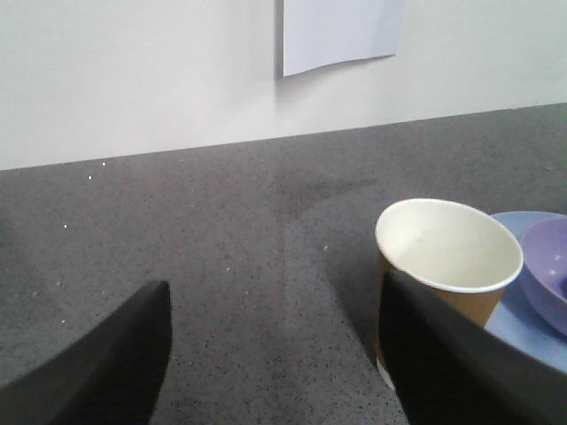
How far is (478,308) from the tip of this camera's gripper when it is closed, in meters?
0.19

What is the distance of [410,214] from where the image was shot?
0.32 m

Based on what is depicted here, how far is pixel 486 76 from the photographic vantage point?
727mm

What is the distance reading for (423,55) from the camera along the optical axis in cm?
67.7

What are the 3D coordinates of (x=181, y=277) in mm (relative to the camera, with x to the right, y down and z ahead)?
(-93, 82, 436)

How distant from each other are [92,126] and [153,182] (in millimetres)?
127

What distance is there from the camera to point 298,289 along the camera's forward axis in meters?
0.42

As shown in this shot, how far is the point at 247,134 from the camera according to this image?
68.0 cm

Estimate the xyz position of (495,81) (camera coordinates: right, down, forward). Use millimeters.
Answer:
(365, -189, 737)

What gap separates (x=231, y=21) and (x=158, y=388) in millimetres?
550

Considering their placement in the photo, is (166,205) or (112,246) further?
(166,205)

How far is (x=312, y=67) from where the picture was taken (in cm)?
60.9

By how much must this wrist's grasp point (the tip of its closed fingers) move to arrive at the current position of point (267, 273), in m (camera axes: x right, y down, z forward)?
(-0.008, 0.048, 0.320)

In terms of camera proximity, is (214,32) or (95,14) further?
(214,32)

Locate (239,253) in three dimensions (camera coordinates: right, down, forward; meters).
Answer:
(-0.038, 0.062, 0.464)

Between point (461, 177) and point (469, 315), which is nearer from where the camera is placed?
point (469, 315)

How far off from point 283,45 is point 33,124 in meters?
0.35

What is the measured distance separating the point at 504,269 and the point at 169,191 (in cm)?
40.3

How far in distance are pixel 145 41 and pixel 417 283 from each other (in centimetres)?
54.9

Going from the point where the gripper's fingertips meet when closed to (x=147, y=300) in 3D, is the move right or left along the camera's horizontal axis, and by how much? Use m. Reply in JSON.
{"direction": "left", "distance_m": 0.029}

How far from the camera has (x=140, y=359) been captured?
93 mm

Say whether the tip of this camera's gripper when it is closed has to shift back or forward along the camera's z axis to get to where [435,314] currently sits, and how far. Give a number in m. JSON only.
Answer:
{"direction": "back", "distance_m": 0.027}

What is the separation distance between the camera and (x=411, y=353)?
0.10 metres

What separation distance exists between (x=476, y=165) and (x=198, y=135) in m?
0.40

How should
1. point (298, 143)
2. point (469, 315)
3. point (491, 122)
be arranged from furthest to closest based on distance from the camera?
point (491, 122), point (298, 143), point (469, 315)

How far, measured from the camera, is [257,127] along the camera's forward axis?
2.224 ft

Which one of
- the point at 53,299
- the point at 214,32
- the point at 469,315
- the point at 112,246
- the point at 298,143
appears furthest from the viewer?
the point at 298,143
